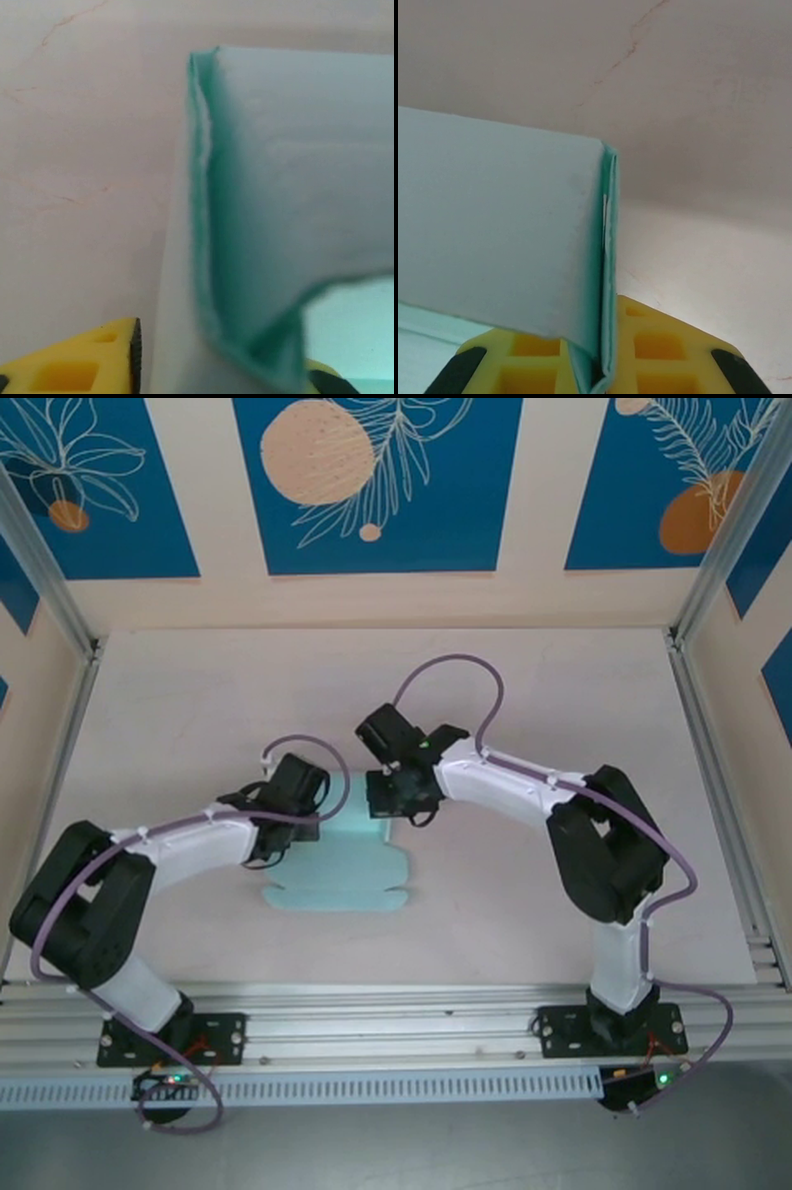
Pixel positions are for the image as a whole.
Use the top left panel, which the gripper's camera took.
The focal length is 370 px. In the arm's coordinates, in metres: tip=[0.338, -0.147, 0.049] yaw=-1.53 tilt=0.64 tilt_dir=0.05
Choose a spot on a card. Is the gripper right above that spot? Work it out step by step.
Card: pixel (317, 165)
Where the gripper would land: (158, 319)
Gap right in the image ≈ 0.057 m
Gap up in the image ≈ 0.052 m
Image right, in the arm's axes = (cos(yaw), sin(yaw)) = (cos(-1.53), sin(-1.53)) = (0.041, -0.999)
Image up, in the arm's axes = (-sin(yaw), cos(yaw)) = (0.999, 0.041)
Move = gap right · image right + gap up · image up = 0.057 · (0.041, -0.999) + 0.052 · (0.999, 0.041) = (0.054, -0.055) m
Target = tip + move = (0.338, -0.147) + (0.054, -0.055) = (0.392, -0.202) m
Distance to move = √(0.054² + (-0.055)²) = 0.077 m
Lined up (within 0.02 m)? 0.077 ≥ 0.02, so no
